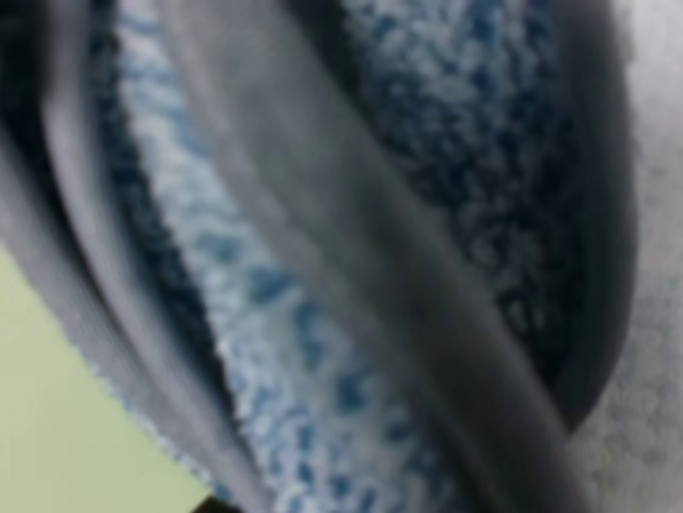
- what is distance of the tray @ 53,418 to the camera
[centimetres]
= 20.4
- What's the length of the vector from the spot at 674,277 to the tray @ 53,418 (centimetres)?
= 20.4
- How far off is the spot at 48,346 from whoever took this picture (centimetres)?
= 20.0
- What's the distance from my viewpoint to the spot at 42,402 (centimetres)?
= 20.3
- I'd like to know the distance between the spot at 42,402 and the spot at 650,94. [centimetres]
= 21.1
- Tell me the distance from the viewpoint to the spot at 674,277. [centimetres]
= 21.5
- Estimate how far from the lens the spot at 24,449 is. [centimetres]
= 20.5
